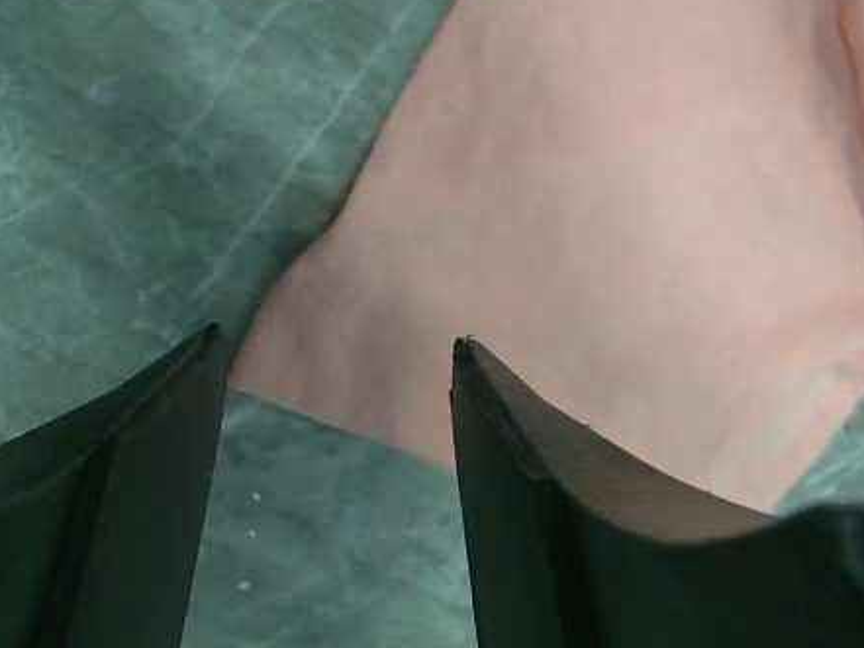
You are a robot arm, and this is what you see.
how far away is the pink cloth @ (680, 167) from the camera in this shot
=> 7.9 in
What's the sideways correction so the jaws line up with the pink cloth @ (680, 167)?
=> Right: 3.4 in
